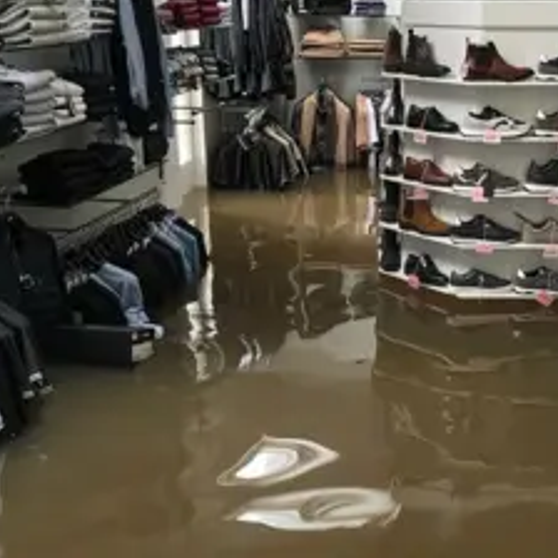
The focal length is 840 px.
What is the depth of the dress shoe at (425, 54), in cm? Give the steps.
Opposite edges: (402, 70), (451, 70)
Real size across the line of sight: about 27.3 cm
Size in pixels = 451 - 402 = 49 px
Depth = focal length * real size / size in pixels = 840 * 27.3 / 49 = 468.0 cm
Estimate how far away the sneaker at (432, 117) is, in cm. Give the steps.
Opposite edges: (406, 119), (458, 125)
Real size across the line of sight: about 29.1 cm
Size in pixels = sqrt((458 - 406)^2 + (125 - 119)^2) = 52 px
Depth = focal length * real size / size in pixels = 840 * 29.1 / 52 = 470.1 cm
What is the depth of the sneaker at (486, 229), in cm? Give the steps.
Opposite edges: (450, 228), (521, 235)
Real size across the line of sight: about 39.1 cm
Size in pixels = sqrt((521 - 450)^2 + (235 - 228)^2) = 71 px
Depth = focal length * real size / size in pixels = 840 * 39.1 / 71 = 462.6 cm
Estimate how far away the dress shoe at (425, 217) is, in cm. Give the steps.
Opposite edges: (401, 216), (451, 226)
Real size across the line of sight: about 29.8 cm
Size in pixels = sqrt((451 - 401)^2 + (226 - 216)^2) = 51 px
Depth = focal length * real size / size in pixels = 840 * 29.8 / 51 = 490.8 cm
